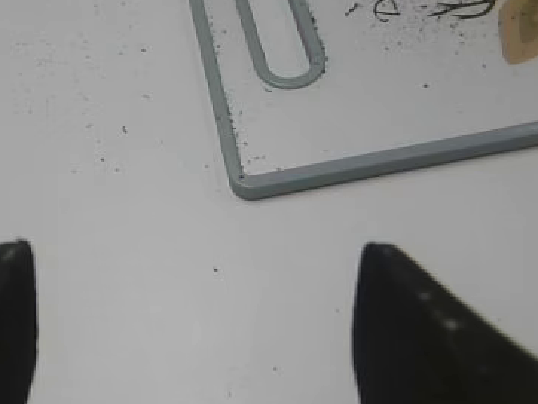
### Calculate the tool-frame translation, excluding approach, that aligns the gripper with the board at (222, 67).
1.9 cm right, 5.2 cm down.

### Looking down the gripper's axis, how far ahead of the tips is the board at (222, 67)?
Approx. 29.2 cm.

